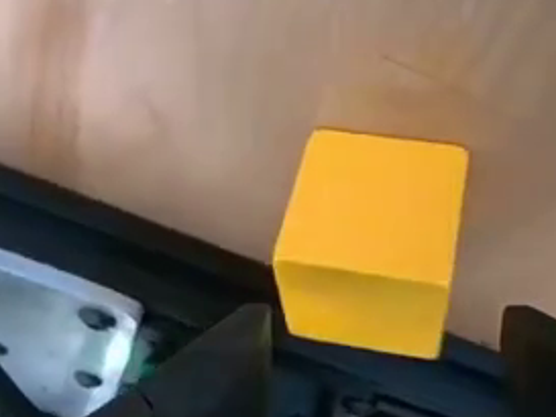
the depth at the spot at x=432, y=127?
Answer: Somewhere near 0.114 m.
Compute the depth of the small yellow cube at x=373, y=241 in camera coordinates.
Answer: Somewhere near 0.105 m.
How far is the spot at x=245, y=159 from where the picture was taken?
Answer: Approximately 0.137 m.
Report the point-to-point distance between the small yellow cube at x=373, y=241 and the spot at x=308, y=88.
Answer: That's roughly 0.030 m.
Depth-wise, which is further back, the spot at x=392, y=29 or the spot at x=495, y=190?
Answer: It's the spot at x=495, y=190.
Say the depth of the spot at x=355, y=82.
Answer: The depth is 0.111 m.
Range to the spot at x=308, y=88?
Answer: Looks like 0.115 m.
